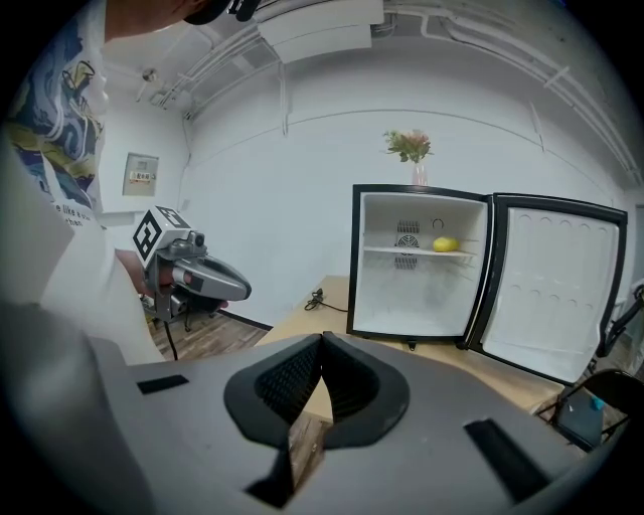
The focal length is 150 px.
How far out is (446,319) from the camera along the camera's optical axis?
444mm

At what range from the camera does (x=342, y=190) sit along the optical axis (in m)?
1.075

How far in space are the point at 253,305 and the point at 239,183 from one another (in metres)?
1.324

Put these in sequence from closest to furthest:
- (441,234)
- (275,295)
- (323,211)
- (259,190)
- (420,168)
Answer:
(420,168) < (441,234) < (323,211) < (259,190) < (275,295)

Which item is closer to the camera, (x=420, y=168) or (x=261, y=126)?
(x=420, y=168)

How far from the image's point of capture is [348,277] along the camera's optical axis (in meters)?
1.132

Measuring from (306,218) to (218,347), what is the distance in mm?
1525

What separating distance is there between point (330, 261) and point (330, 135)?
101.8cm

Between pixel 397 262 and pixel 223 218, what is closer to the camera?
pixel 397 262

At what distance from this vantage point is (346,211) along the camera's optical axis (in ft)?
3.586

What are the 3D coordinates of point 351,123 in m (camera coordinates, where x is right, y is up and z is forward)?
(0.218, 1.054, 0.950)

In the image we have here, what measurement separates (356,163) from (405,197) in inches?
32.74

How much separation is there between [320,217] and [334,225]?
13.0 cm

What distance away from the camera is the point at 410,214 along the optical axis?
0.522m

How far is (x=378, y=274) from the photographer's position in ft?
1.937

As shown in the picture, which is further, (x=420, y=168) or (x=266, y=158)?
(x=266, y=158)

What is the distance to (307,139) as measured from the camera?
1079mm

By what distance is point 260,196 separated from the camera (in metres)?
1.307

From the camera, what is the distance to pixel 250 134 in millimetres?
1236

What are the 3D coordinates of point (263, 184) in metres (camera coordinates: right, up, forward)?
(-0.561, 0.680, 1.276)

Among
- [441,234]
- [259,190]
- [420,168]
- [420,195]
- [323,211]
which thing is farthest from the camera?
[259,190]

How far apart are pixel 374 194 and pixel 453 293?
1.456 ft

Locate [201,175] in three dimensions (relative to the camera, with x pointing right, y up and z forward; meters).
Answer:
(-1.616, 1.093, 1.549)
